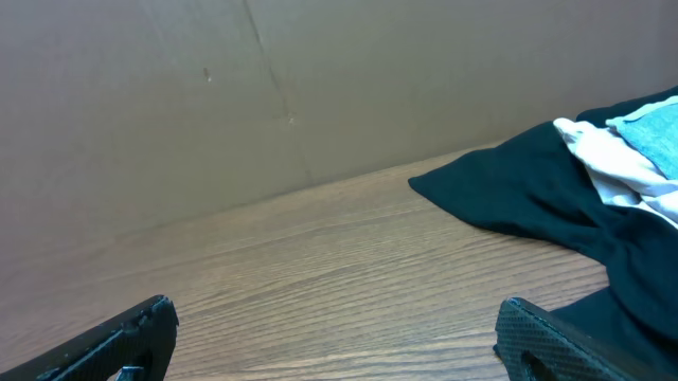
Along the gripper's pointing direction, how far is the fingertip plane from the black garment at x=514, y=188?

13 in

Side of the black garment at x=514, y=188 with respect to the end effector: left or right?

right

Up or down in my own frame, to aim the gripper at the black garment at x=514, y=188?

down

